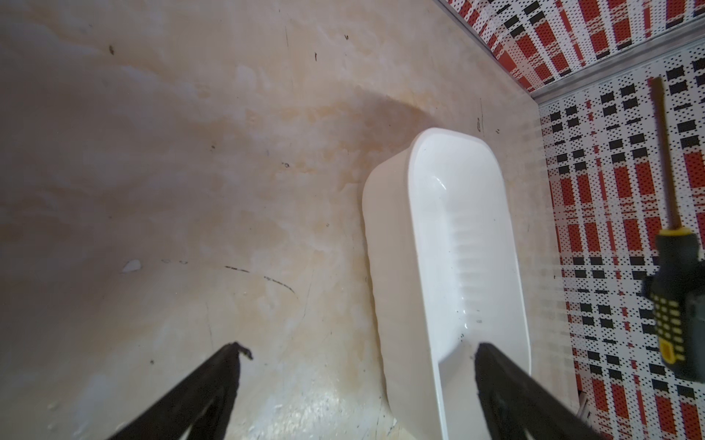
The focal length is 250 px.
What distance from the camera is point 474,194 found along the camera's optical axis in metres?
0.28

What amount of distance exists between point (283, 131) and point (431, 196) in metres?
0.18

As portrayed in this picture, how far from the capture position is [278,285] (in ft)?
0.56

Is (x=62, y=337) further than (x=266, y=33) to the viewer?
No

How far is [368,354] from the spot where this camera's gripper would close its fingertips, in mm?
129

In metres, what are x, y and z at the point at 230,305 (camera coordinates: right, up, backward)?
(-0.075, -0.050, -0.150)

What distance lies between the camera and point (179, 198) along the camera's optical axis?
14.2 cm

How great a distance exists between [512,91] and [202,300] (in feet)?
2.09

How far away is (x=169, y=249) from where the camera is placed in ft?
0.44

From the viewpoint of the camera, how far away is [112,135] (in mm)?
127

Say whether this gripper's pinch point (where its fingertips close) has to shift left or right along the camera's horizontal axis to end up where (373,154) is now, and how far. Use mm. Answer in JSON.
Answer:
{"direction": "right", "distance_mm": 21}

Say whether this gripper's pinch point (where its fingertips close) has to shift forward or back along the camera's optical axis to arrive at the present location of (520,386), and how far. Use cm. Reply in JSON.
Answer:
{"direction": "back", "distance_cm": 2.5}

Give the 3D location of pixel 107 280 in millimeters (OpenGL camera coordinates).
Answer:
(-118, -28, -118)

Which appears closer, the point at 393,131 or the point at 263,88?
the point at 263,88

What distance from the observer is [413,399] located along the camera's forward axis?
177 mm

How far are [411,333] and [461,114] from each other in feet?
1.08

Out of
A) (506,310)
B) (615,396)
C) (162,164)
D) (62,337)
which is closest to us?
(62,337)

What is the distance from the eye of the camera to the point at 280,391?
162mm

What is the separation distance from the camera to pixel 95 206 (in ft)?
0.39

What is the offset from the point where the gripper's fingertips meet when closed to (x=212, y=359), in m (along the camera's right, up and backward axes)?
(-0.048, 0.006, 0.010)

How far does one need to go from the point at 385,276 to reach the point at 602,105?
30.36 inches

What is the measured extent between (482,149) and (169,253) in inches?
10.82

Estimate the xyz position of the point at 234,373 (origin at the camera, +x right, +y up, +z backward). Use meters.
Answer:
(-0.045, -0.056, -0.094)

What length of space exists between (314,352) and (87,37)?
0.22 metres

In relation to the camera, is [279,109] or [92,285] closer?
[92,285]

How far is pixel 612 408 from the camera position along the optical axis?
0.57m

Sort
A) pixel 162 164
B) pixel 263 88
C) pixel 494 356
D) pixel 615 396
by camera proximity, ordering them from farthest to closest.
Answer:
pixel 615 396 > pixel 263 88 > pixel 162 164 > pixel 494 356
